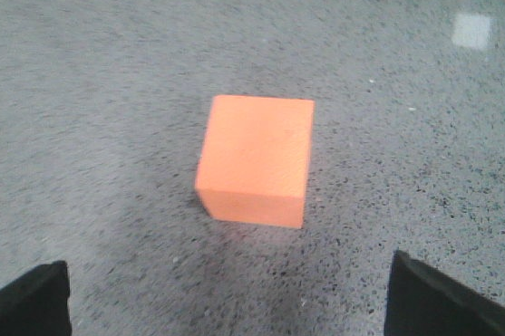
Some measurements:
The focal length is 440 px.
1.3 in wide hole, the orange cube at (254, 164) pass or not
no
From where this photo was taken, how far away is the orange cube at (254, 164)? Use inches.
The camera is 9.7 in from the orange cube at (254, 164).
